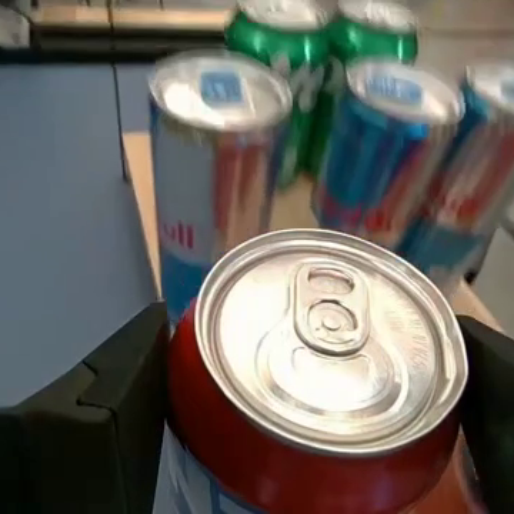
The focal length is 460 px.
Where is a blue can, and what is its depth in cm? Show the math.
Location: (401, 106)
Opposite edges: (331, 135), (436, 168)
Size in pixels = √((436 − 331)² + (168 − 135)²) = 110 px
Physical size ≈ 4.8 cm
Depth = focal length × physical size / size in pixels = 460 × 4.8 / 110 = 20.1 cm
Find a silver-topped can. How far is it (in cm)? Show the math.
Location: (220, 100)
Opposite edges: (154, 187), (273, 183)
Size in pixels = √((273 − 154)² + (187 − 183)²) = 119 px
Physical size ≈ 4.5 cm
Depth = focal length × physical size / size in pixels = 460 × 4.5 / 119 = 17.4 cm
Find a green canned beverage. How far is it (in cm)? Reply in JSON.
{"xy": [274, 30], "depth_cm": 25.9}
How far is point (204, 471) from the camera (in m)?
0.082
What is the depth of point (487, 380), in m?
0.089
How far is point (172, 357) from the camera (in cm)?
9.2
